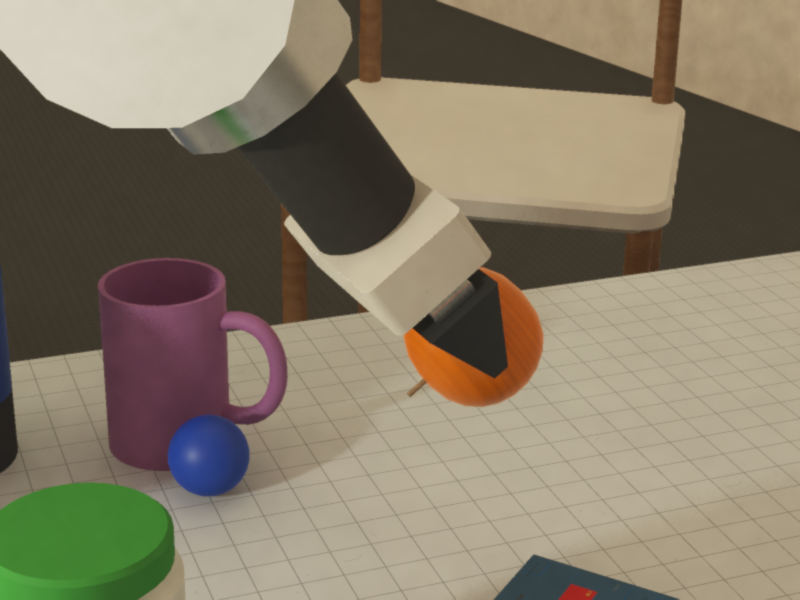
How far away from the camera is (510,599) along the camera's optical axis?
2.314 feet

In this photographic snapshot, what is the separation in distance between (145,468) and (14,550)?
0.312 m

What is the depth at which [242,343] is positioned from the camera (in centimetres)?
100.8

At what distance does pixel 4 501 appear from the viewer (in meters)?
0.829

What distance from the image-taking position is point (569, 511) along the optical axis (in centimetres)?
82.8

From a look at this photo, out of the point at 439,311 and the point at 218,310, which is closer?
the point at 439,311

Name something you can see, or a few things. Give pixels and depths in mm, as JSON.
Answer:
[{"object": "ball", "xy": [208, 455], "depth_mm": 812}]

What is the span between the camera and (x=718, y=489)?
2.793 ft

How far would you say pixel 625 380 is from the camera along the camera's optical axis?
3.177 feet

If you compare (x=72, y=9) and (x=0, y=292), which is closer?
(x=72, y=9)

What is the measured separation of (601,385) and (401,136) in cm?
94.2

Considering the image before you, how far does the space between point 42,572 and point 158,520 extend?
0.159ft

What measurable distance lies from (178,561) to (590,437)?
1.234ft

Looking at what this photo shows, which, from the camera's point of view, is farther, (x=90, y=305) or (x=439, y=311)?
(x=90, y=305)

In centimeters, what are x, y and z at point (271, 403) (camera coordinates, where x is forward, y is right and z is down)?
(85.7, -6.9, 5.6)

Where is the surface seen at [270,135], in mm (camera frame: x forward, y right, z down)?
(615, -50, -64)

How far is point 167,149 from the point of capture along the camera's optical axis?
127.48 inches

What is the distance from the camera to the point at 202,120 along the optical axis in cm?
59.3
